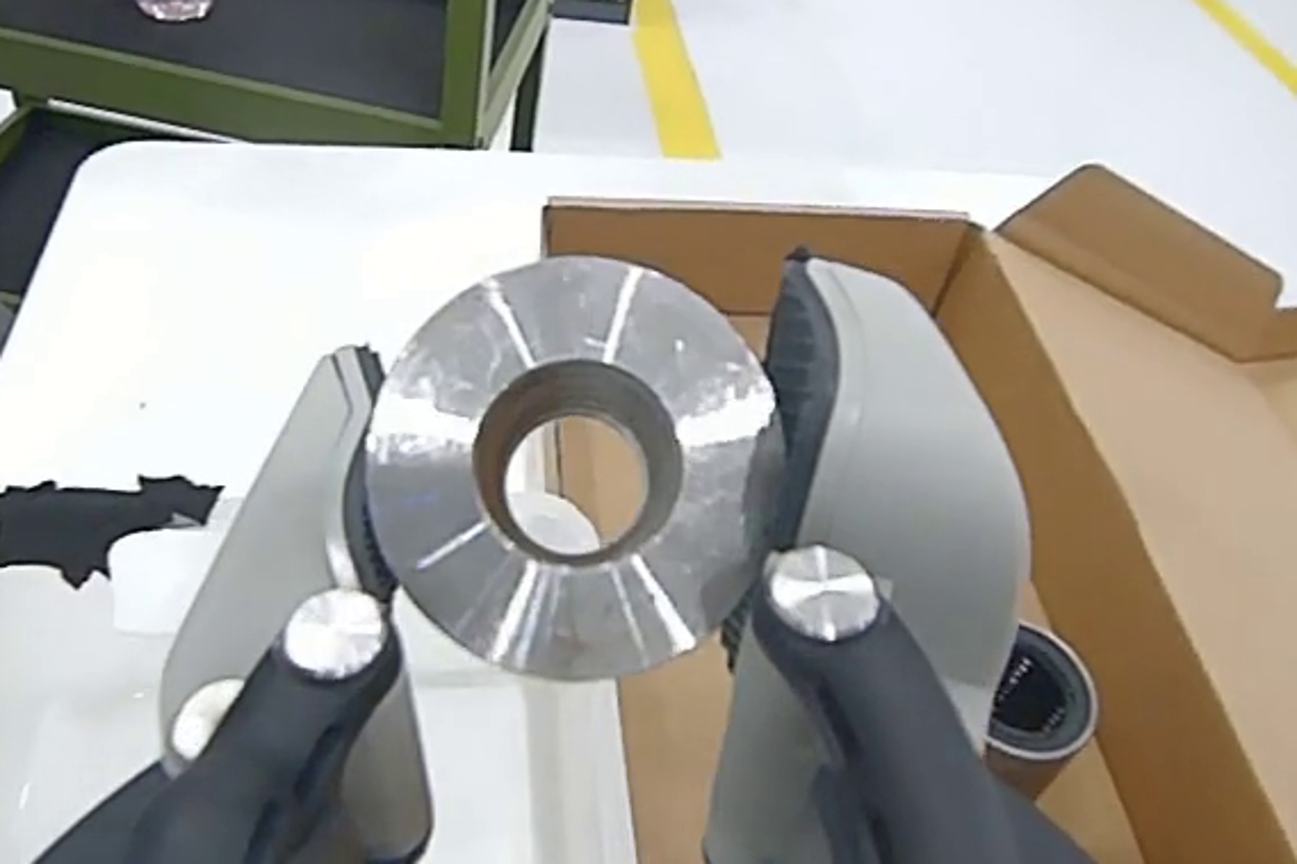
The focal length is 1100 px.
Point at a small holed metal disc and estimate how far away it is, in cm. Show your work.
Pixel: (548, 345)
Opposite edges: (527, 673), (612, 260)
Apparent size = √((612 - 527)² + (673 - 260)²) = 422 px
Real size ≈ 4.1 cm
Distance = focal length · real size / apparent size = 1100 · 4.1 / 422 = 10.7 cm
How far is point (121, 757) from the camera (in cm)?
37.2
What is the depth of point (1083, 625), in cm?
42.3
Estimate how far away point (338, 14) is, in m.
1.119
